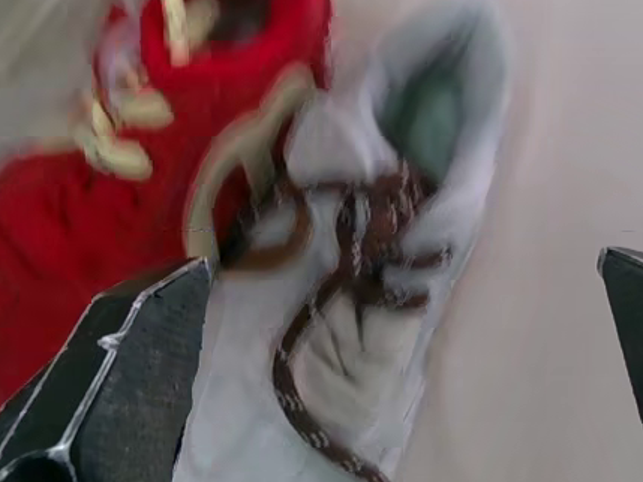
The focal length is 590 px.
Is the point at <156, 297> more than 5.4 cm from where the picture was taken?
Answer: Yes
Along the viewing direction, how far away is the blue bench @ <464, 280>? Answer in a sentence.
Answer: There isn't a blue bench in this view.
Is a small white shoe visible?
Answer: Yes
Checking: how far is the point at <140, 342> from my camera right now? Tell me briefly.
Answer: Close to 7.6 cm.
